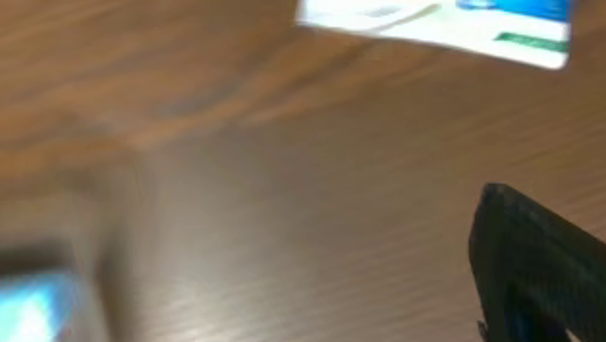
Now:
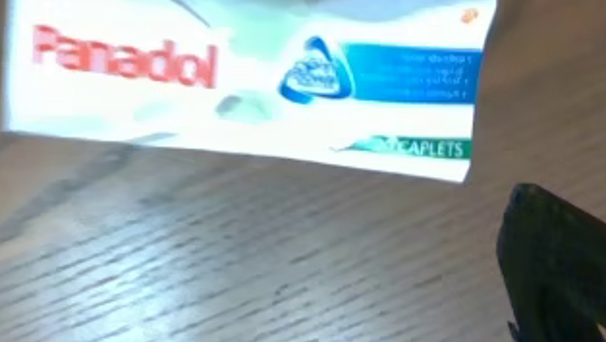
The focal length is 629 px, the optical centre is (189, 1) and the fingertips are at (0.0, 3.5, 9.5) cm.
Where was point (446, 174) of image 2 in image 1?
[551, 61]
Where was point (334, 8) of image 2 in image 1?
out of view
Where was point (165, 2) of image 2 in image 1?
out of view
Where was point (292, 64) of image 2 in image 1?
out of view
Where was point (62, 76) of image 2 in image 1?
out of view
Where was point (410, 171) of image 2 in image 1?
[530, 57]
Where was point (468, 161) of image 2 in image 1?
[563, 58]
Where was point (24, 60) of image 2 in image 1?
out of view
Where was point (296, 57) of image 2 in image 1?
out of view
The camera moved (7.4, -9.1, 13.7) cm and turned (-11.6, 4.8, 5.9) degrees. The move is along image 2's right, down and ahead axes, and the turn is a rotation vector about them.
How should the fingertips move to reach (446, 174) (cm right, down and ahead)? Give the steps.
In image 1: (551, 61)
Lens distortion: small
With the camera's turn undone = (551, 61) rotated by (11.6, -4.8, -5.9) degrees = (484, -100)
Disparity in y = -100 − 174 = -274 px
Pixels from centre = -100 − 1 = -101 px
Depth = (focal length × move down − pixels from centre × move ahead) / disparity = (629 × (-9.1) − (-101) × 13.7) / (-274) = (-5723.9 − (-1383.7)) / (-274) = -4340.2 / (-274) = 15.8 cm
Right of the camera = (x − centre x) × depth / focal length = (446 − 189) × 15.8 / 629 = 6.5 cm
Down from the camera = (y − centre y) × depth / focal length = (174 − 1) × 15.8 / 629 = 4.3 cm
Offset = (right, down, depth) − fingertips = (6.5, 4.3, 15.8) − (0.0, 3.5, 9.5) = (6.5, 0.8, 6.3) cm
Between the fingers? no
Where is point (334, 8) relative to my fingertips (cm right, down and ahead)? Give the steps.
In image 1: out of view, so can't triangulate
Depth ≈ 15.1 cm
Right of the camera = (x − centre x) × depth / focal length = (334 − 189) × 15.1 / 629 = 3.5 cm
Down from the camera = (y − centre y) × depth / focal length = (8 − 1) × 15.1 / 629 = 0.2 cm
Offset = (right, down, depth) − fingertips = (3.5, 0.2, 15.1) − (0.0, 3.5, 9.5) = (3.5, -3.3, 5.6) cm
Between the fingers? no
